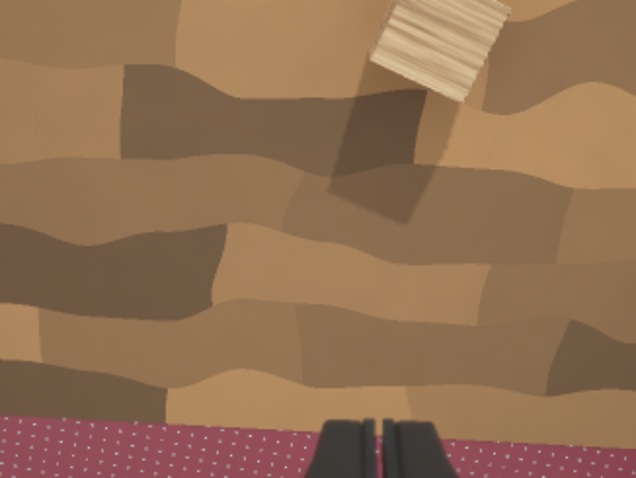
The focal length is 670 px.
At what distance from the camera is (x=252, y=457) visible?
43.1cm

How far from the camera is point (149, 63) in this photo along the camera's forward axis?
337 mm

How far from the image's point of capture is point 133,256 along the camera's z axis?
380 millimetres

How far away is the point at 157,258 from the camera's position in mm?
380

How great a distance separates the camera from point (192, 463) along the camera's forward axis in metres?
0.436

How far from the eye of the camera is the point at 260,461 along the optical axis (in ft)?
1.417

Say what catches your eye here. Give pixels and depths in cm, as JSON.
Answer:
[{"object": "cube", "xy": [437, 32], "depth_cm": 27.8}]
